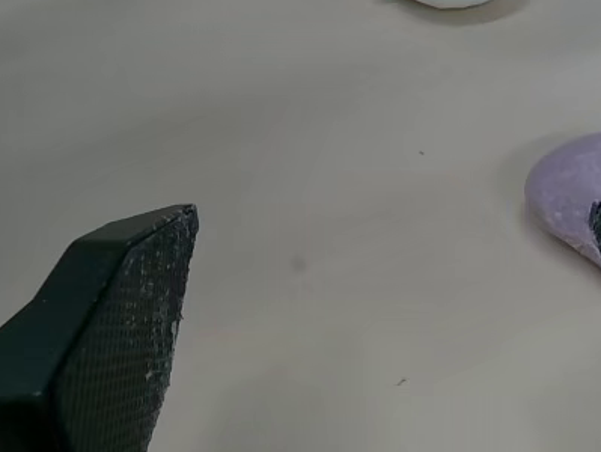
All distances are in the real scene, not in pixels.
[INFO] distance between the spot at pixel x=94, y=267 and the spot at pixel x=568, y=268: 134 mm
[INFO] the spot at pixel x=94, y=267 depth value: 73 mm
[INFO] the spot at pixel x=588, y=198 distance from lens: 159 mm
[INFO] estimated depth of the spot at pixel x=559, y=264: 163 mm
